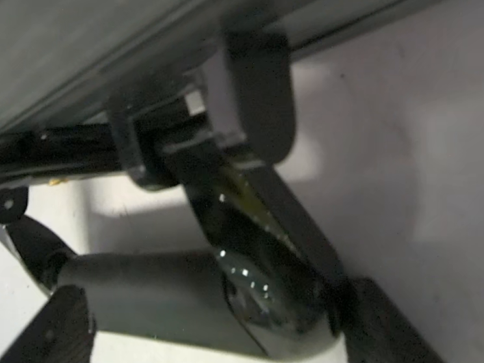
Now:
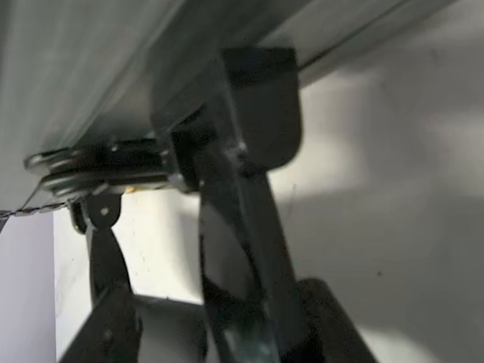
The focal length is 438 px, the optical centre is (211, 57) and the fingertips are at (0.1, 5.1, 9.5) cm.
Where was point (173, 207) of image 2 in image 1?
[84, 195]
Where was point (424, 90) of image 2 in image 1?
[387, 83]
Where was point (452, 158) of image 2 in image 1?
[413, 148]
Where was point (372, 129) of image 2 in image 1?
[331, 119]
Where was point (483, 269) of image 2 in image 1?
[441, 252]
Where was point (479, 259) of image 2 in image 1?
[437, 243]
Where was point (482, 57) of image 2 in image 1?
[446, 56]
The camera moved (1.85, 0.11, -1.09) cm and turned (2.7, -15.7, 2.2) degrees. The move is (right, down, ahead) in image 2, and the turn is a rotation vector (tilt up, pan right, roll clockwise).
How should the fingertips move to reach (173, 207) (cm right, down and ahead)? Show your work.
Match in image 1: (84, 195)
Lens distortion: small
With the camera's turn undone = (84, 195) rotated by (-2.7, 15.7, -2.2) degrees = (212, 215)
Parallax in x = 212 − 173 = 39 px
Pixels from centre = 212 − 211 = 1 px
Depth = (focal length × move right − pixels from centre × move ahead) ÷ parallax = (438 × 1.85 − 1 × (-1.09)) ÷ 39 = (810.3 − (-1.09)) ÷ 39 = 811.39 ÷ 39 = 20.8 cm
Right of the camera ≈ -1.8 cm
Down from the camera ≈ 6.6 cm
From the fingertips = (right, down, depth) − fingertips = (-1.8, 6.6, 20.8) − (0.1, 5.1, 9.5) = (-1.9, 1.5, 11.3) cm
Is that point where the fingertips would close? no
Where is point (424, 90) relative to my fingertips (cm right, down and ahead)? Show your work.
Match in image 1: (387, 83)
Lens distortion: small
With the camera's turn undone = (387, 83) rotated by (-2.7, 15.7, -2.2) degrees = (551, 100)
Parallax in x = 551 − 424 = 127 px
Pixels from centre = 551 − 211 = 340 px
Depth = (focal length × move right − pixels from centre × move ahead) ÷ parallax = (438 × 1.85 − 340 × (-1.09)) ÷ 127 = (810.3 − (-370.6)) ÷ 127 = 1180.9 ÷ 127 = 9.3 cm
Right of the camera = (x − centre x) × depth ÷ focal length = (424 − 211) × 9.3 ÷ 438 = 4.5 cm
Down from the camera = (y − centre y) × depth ÷ focal length = (90 − 57) × 9.3 ÷ 438 = 0.7 cm
From the fingertips = (right, down, depth) − fingertips = (4.5, 0.7, 9.3) − (0.1, 5.1, 9.5) = (4.4, -4.4, -0.2) cm
Is that point where the fingertips would close? no
